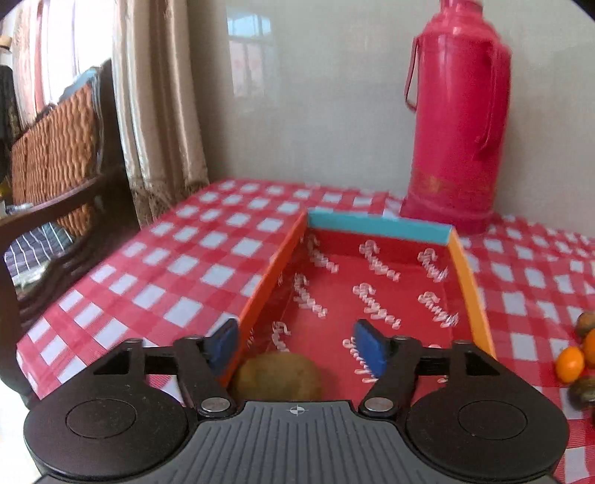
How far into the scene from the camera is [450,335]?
0.216 meters

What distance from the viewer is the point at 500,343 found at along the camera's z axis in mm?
201

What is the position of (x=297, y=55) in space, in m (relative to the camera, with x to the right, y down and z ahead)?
(0.000, -0.383, 0.425)

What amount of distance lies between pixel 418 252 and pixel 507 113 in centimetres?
24.1

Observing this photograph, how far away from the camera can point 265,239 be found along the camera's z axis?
1.190 feet

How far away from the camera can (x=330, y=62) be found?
41.3cm

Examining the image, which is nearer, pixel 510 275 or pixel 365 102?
pixel 510 275

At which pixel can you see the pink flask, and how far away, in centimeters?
(456, 122), 27.6 centimeters

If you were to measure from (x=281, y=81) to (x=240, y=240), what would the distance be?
1.117 feet

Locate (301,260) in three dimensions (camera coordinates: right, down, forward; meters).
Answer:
(0.005, 0.003, 0.295)

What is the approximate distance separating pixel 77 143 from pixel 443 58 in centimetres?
86.2

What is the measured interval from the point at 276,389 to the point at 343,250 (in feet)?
0.640

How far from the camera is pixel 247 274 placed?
11.93 inches

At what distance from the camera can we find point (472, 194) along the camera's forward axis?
1.034 feet

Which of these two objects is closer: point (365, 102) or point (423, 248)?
point (423, 248)

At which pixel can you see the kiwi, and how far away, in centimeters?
(279, 375), 15.3 centimeters

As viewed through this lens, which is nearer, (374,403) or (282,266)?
(374,403)

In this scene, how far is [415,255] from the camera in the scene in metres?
0.288

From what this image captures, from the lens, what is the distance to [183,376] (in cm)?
7.2

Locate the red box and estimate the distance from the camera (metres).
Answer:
(372,298), 0.263 metres
